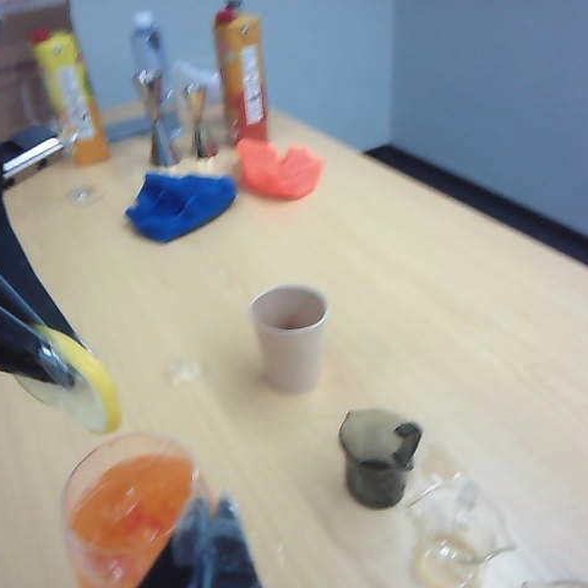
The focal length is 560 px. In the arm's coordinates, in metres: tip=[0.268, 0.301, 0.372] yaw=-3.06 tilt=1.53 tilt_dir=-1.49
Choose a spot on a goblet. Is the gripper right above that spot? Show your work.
Goblet: pixel (128, 504)
Where the gripper would land: below the picture
Error right in the picture ≈ -0.069 m
Error up in the picture ≈ 0.113 m
Picture right, in the arm's axes = (cos(yaw), sin(yaw)) = (cos(-3.06), sin(-3.06)) = (-0.997, -0.082)
Picture up, in the arm's axes = (-sin(yaw), cos(yaw)) = (0.082, -0.997)
Move = error right × picture right + error up × picture up = -0.069 × (-0.997, -0.082) + 0.113 × (0.082, -0.997) = (0.078, -0.107) m
Goal = tip + move = (0.268, 0.301) + (0.078, -0.107) = (0.346, 0.194) m
Length of the move = √(0.078² + (-0.107)²) = 0.132 m
Lined up (within 0.02 m)? 0.132 ≥ 0.02, so no
